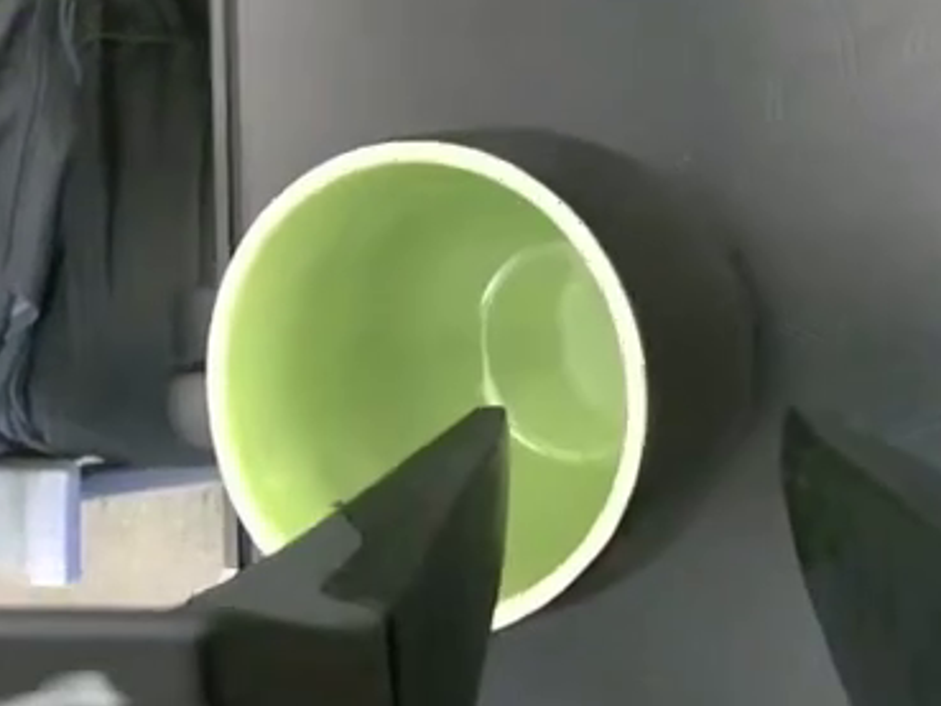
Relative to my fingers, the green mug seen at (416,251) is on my left.
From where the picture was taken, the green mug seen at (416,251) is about 6.9 inches away.
